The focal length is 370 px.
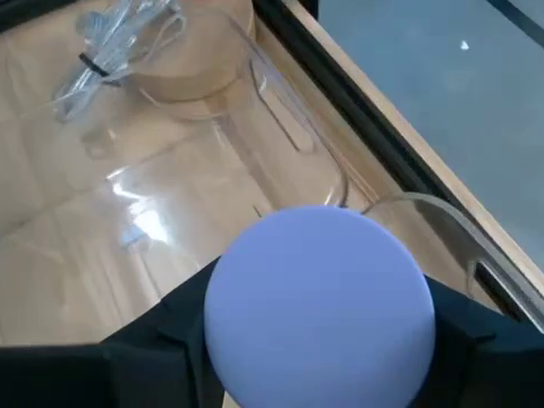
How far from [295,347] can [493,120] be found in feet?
4.915

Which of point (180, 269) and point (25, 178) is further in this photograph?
point (25, 178)

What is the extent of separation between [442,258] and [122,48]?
30.3 centimetres

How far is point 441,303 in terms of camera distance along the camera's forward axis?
2.88 inches

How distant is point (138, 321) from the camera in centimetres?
6.6

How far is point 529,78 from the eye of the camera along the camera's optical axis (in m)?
1.355

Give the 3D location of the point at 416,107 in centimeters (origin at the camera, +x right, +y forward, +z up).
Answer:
(53.0, 133.8, 35.6)

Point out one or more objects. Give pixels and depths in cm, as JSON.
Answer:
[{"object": "lavender dome cap", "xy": [319, 304], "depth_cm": 6.8}]

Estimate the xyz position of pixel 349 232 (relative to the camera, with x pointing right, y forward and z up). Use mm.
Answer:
(15, 73, -6)

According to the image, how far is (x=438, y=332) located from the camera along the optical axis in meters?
0.069

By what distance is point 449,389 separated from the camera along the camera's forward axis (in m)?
0.066

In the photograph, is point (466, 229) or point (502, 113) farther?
point (502, 113)

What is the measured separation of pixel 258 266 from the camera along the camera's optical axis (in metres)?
0.072

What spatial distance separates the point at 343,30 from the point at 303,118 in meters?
1.360

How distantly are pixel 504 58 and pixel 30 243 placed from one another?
166.8 cm

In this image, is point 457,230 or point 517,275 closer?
point 517,275

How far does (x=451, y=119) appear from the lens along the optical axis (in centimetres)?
130.9

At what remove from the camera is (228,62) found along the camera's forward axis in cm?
32.1
